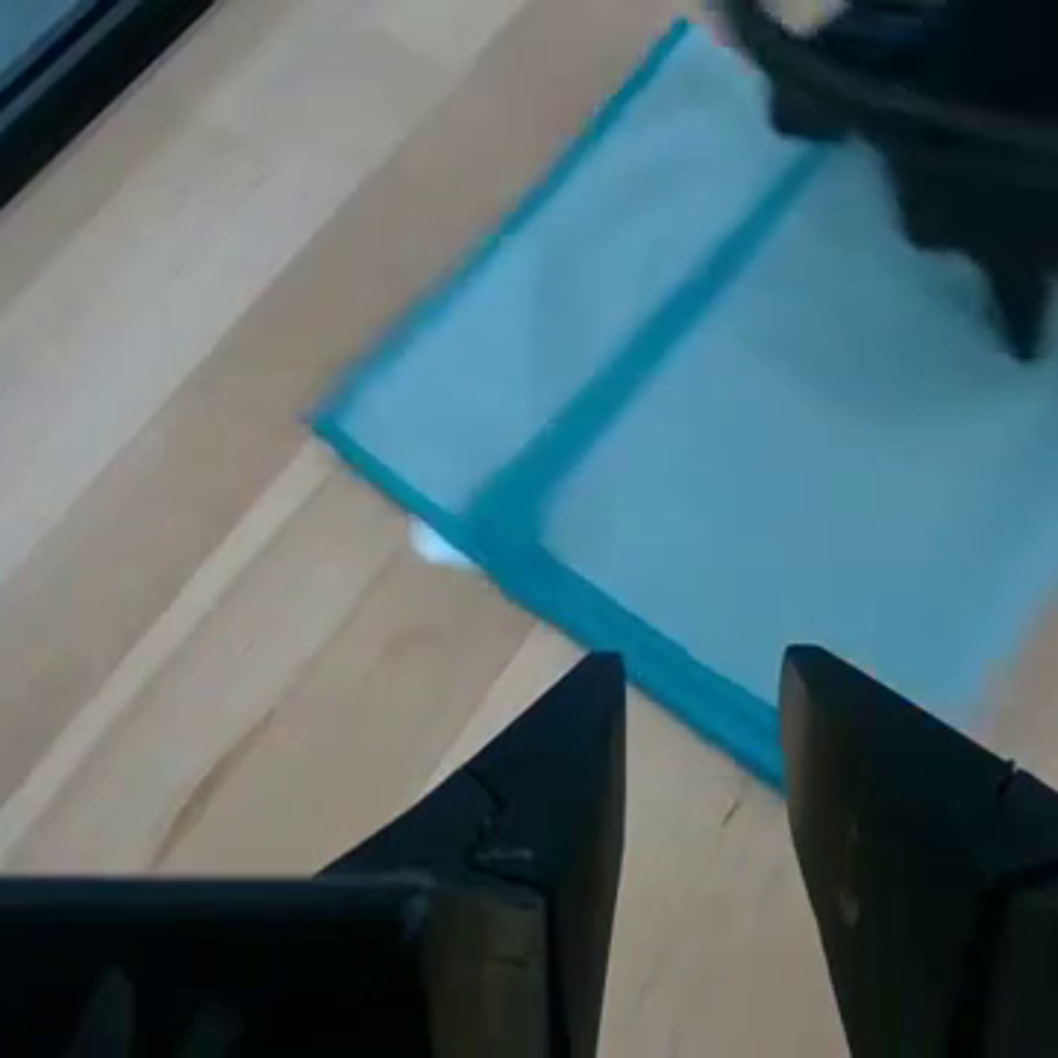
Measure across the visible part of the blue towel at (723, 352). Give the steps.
Actual size ≈ 21.3 cm
Endpoints: (522, 207), (1053, 590)
Apparent size = sqrt((1053 - 522)^2 + (590 - 207)^2) = 655 px
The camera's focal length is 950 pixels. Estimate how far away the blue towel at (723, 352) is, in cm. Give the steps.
Distance = focal length * actual size / apparent size = 950 * 21.3 / 655 = 30.9 cm
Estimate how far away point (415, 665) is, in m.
0.275
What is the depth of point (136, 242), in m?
0.326
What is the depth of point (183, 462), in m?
0.297
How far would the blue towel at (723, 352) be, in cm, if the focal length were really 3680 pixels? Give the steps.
Distance = focal length * actual size / apparent size = 3680 * 21.3 / 655 = 119.7 cm
